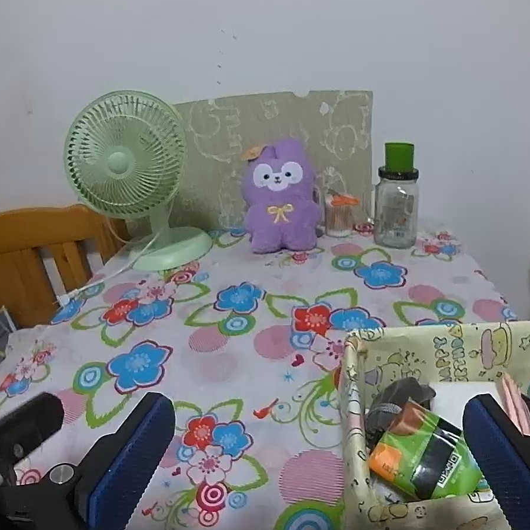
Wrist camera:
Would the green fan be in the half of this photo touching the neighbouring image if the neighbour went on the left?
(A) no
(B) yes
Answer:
B
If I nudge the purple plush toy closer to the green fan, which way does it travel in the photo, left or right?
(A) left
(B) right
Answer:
A
